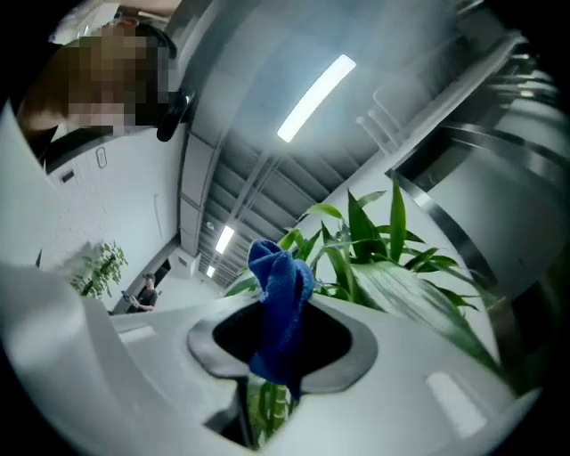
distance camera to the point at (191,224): 2.8 metres
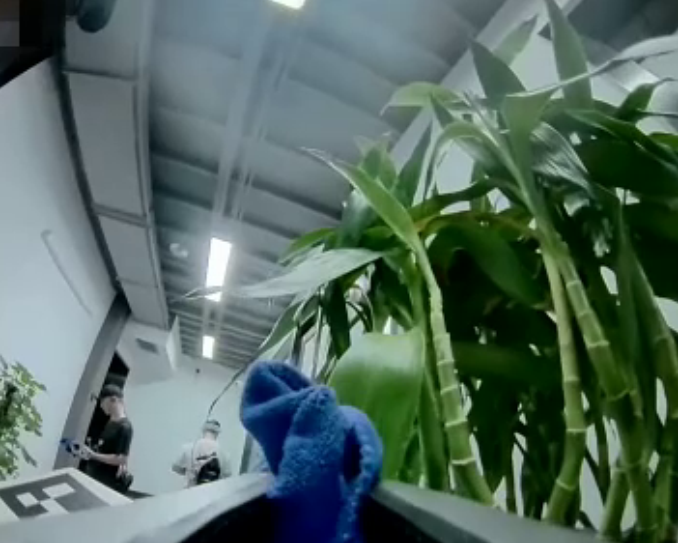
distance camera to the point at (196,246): 3.2 metres
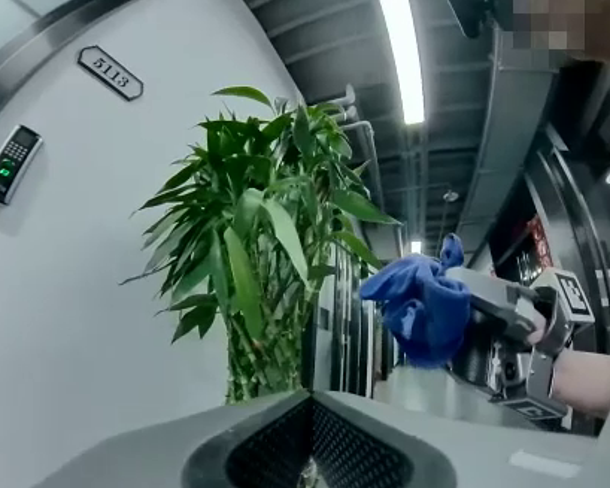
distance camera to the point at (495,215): 2.8 metres
